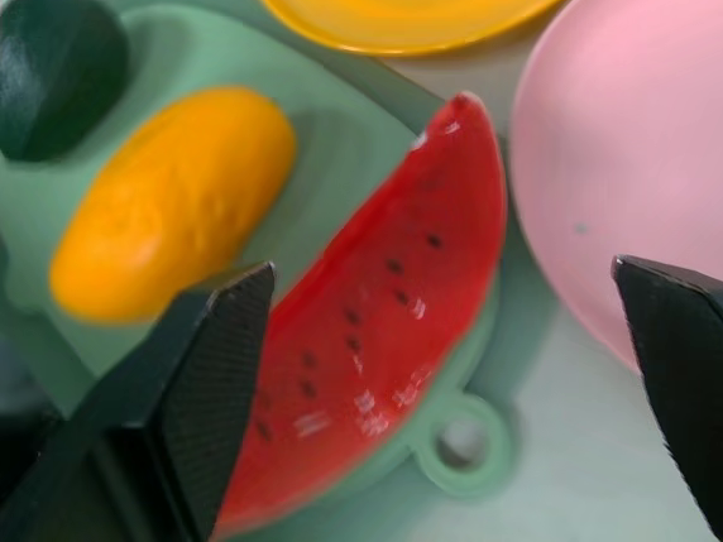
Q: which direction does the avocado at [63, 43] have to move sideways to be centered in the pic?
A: Right.
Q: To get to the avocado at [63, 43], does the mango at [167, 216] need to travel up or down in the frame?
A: Up.
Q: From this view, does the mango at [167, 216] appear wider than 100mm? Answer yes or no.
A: No.
